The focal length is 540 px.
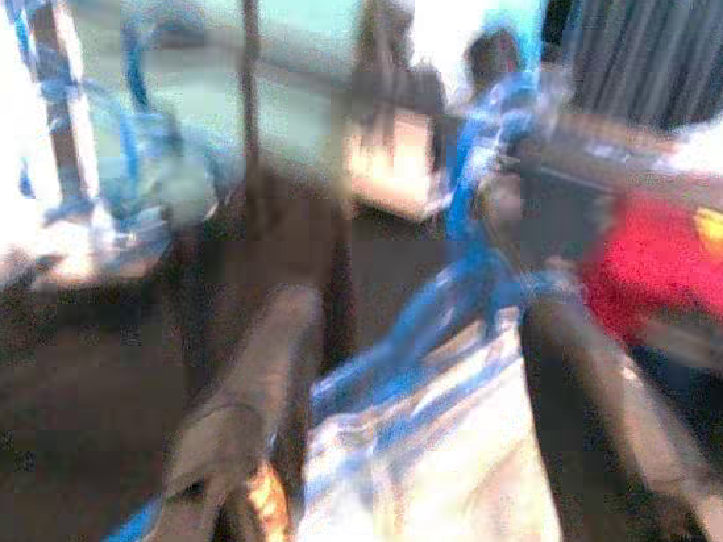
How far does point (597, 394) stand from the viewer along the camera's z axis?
0.07m

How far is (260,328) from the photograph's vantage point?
0.291 ft

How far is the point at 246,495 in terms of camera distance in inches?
2.50

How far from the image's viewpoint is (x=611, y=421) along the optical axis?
6.8 cm

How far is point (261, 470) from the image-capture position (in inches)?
2.51

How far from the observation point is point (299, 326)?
8.7 cm

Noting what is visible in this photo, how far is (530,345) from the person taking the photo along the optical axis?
93mm

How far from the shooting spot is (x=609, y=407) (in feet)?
0.23
